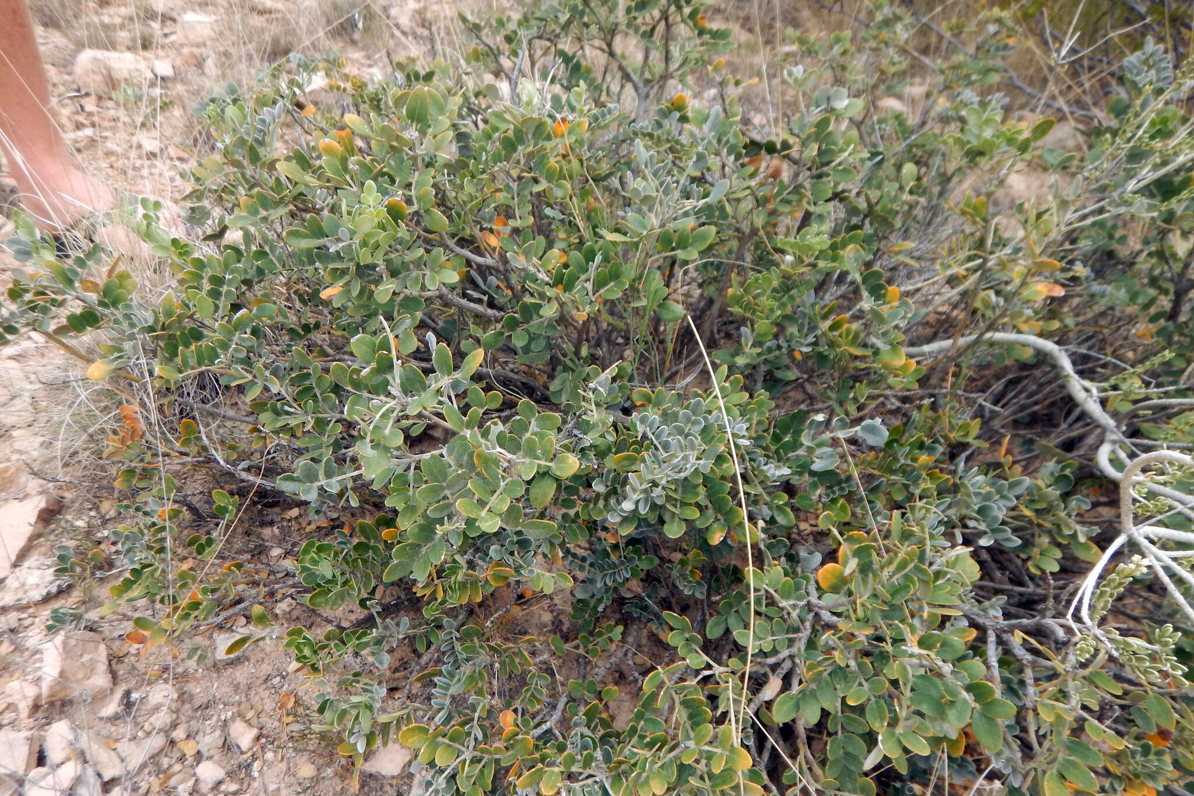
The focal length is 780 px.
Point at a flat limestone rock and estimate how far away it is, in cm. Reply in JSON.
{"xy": [76, 666], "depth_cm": 63.0}
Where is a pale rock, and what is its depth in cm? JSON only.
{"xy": [109, 70], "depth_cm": 112.0}
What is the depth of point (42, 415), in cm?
73.7
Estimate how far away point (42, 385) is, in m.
0.744
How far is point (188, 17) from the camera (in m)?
1.266
